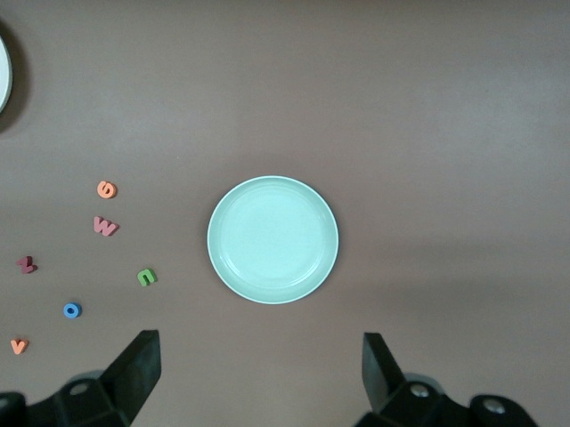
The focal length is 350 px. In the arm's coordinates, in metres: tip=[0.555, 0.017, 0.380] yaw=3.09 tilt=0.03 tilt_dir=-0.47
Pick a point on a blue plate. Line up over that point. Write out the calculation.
Blue plate: at (272, 230)
Going straight down, the gripper lands at: (284, 228)
Gap right in the image ≈ -0.020 m
Gap up in the image ≈ -0.004 m
Image right, in the arm's axes = (cos(yaw), sin(yaw)) = (cos(3.09), sin(3.09)) = (-0.999, 0.052)
Image up, in the arm's axes = (-sin(yaw), cos(yaw)) = (-0.052, -0.999)
Move = gap right · image right + gap up · image up = -0.020 · (-0.999, 0.052) + (-0.004) · (-0.052, -0.999) = (0.020, 0.003) m
Target = tip + move = (0.555, 0.017) + (0.020, 0.003) = (0.575, 0.020) m
Length of the move = √(0.020² + 0.003²) = 0.02022 m
Lined up to begin with (within 0.02 m)? 0.02022 ≥ 0.02, so no
